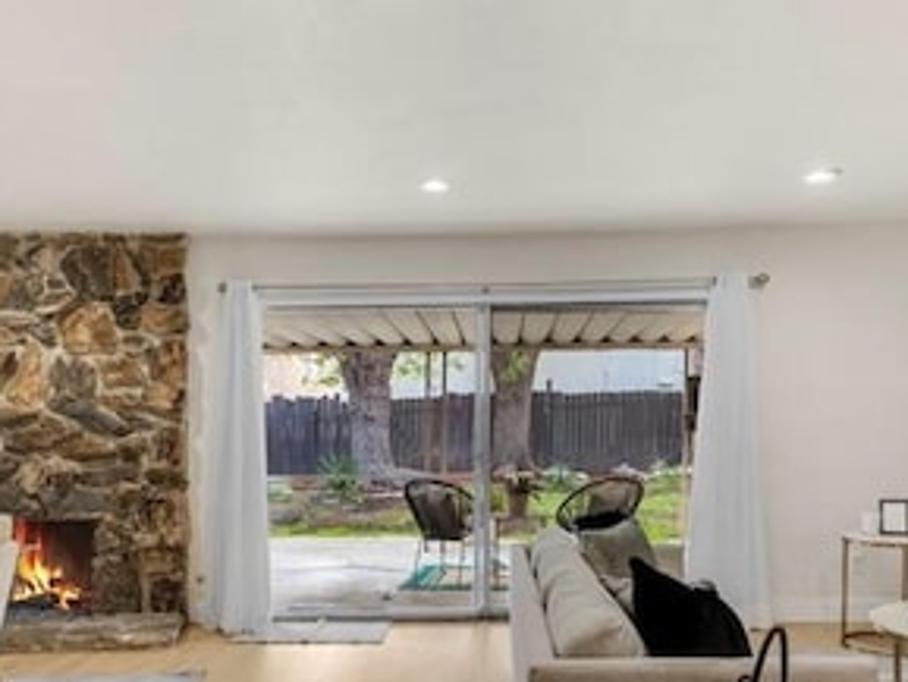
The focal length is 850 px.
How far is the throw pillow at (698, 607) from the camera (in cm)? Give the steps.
Edge pixels: (631, 618), (741, 619)
Actual size ≈ 31.2 cm
Size in the image = sqrt((741 - 631)^2 + (619 - 618)^2) = 110 px
Depth = focal length * actual size / size in the image = 850 * 31.2 / 110 = 241.1 cm
